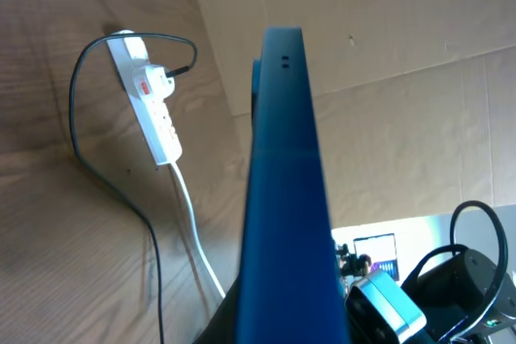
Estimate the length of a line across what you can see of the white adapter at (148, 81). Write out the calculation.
Actual span ≈ 19.3 cm
Endpoints: (130, 37), (179, 156)
Span in the image = sqrt((179 - 130)^2 + (156 - 37)^2) = 129 px
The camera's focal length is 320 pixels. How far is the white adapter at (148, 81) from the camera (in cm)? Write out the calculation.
Distance from the camera = focal length * actual span / span in the image = 320 * 19.3 / 129 = 47.9 cm
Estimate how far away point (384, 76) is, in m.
0.777
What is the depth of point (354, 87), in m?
0.800
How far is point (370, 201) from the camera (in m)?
0.898
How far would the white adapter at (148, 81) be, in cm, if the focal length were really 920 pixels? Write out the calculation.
Distance from the camera = focal length * actual span / span in the image = 920 * 19.3 / 129 = 137.6 cm
